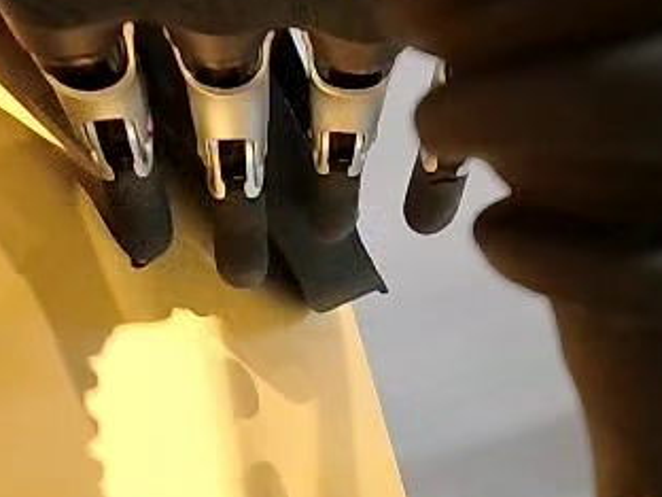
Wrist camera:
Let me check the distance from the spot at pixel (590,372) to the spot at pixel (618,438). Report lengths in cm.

0.7

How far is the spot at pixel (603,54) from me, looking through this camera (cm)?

5.2

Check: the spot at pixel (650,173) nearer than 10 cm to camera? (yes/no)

yes

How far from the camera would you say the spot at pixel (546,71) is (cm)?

5.6

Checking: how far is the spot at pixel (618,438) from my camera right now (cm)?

6.1

